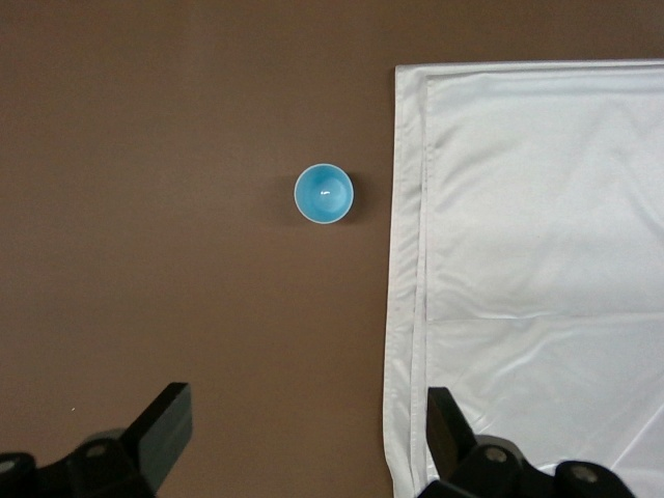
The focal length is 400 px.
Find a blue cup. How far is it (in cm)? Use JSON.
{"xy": [324, 187], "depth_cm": 58.8}
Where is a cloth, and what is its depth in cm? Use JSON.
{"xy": [526, 293], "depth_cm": 59.2}
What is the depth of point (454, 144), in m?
0.575
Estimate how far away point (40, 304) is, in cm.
65.4
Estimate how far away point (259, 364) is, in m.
0.638
